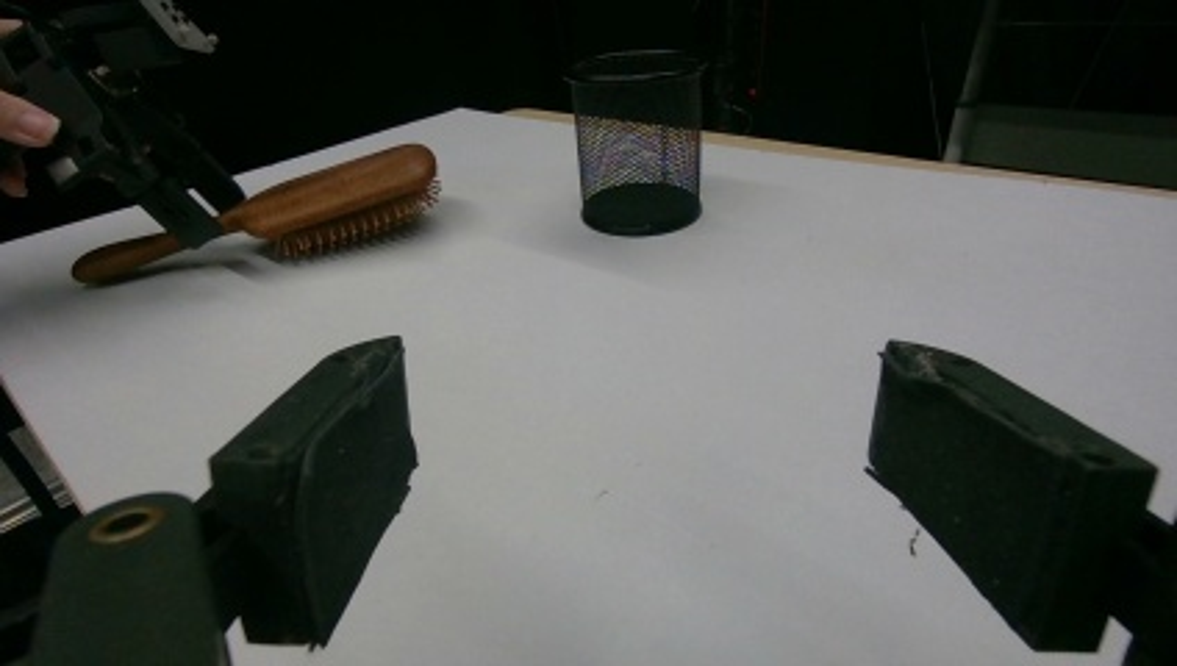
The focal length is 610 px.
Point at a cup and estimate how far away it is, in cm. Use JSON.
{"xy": [634, 87], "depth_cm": 33.8}
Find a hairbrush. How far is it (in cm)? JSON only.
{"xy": [345, 203], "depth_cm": 38.4}
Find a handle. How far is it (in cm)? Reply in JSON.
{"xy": [109, 262], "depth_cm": 39.0}
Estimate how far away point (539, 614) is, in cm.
17.5
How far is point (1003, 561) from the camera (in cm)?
7.2
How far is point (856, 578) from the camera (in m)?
0.18
